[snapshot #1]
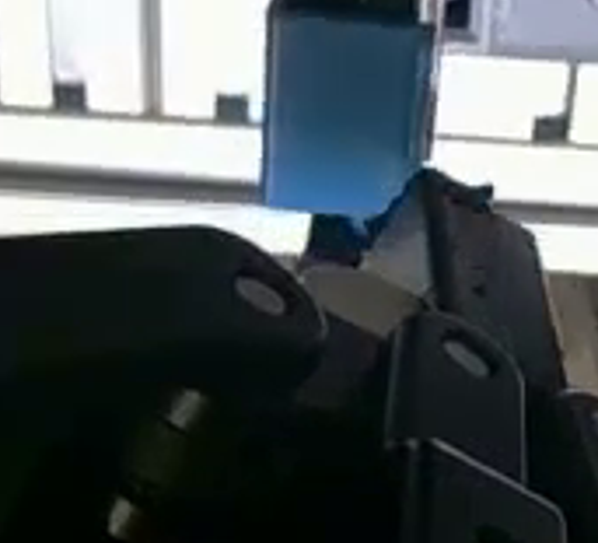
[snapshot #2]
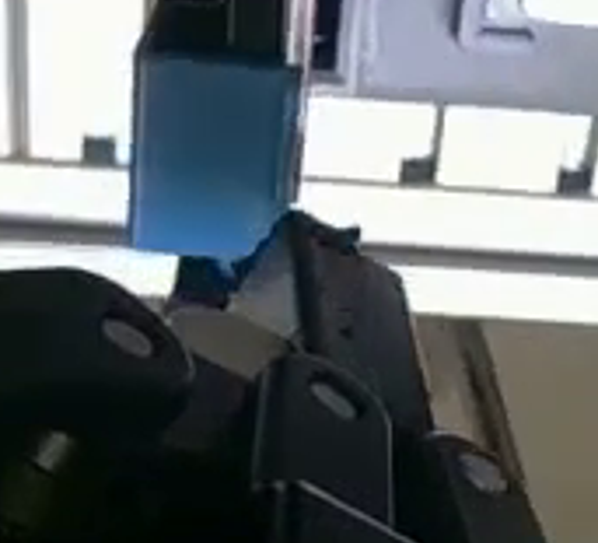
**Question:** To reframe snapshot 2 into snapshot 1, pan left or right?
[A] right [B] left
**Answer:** B

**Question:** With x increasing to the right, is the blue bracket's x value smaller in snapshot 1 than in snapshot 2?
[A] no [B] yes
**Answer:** A

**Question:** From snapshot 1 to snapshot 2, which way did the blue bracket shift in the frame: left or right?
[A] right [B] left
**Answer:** B

